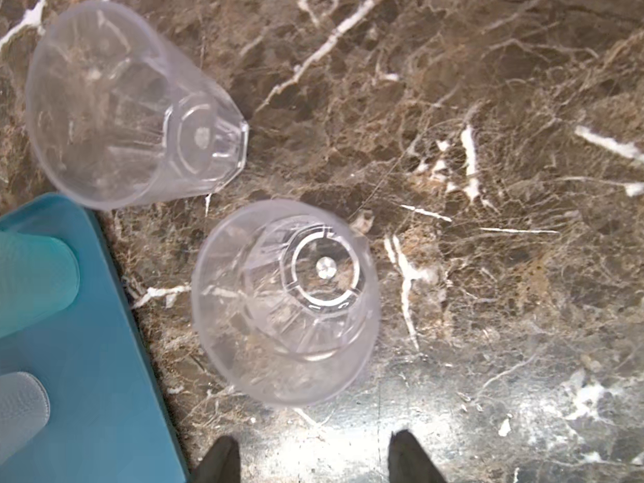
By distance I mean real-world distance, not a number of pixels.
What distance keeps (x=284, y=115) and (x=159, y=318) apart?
0.563 feet

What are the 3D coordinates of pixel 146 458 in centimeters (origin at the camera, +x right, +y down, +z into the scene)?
(-14.4, 16.7, 27.7)

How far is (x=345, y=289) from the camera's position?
8.95 inches

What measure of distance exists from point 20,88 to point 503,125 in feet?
1.165

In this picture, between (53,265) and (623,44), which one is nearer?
(623,44)

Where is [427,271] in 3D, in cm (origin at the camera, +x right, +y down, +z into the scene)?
(6.5, 1.8, 21.6)

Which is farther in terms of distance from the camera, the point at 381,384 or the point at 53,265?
the point at 53,265

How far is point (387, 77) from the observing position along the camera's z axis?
21.1 centimetres

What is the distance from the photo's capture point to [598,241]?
19.3 cm

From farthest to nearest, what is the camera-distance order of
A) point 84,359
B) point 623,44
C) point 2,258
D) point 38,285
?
point 84,359 → point 38,285 → point 2,258 → point 623,44

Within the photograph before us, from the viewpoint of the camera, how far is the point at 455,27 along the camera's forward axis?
20.0 cm

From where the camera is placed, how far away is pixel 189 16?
23.7cm

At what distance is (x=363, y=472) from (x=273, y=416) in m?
0.072

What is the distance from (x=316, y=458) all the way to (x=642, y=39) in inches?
11.79

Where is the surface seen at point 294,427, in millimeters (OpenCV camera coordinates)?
(-20, 127, 249)

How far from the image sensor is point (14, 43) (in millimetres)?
274

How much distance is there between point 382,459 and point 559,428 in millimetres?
110

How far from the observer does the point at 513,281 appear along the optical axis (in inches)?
8.08

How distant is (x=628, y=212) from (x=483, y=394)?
12.3 cm

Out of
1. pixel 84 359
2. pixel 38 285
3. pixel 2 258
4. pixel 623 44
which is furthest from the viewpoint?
pixel 84 359

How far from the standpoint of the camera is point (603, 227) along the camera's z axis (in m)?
0.192

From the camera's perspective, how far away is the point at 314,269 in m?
0.232

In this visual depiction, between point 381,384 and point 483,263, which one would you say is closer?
point 483,263
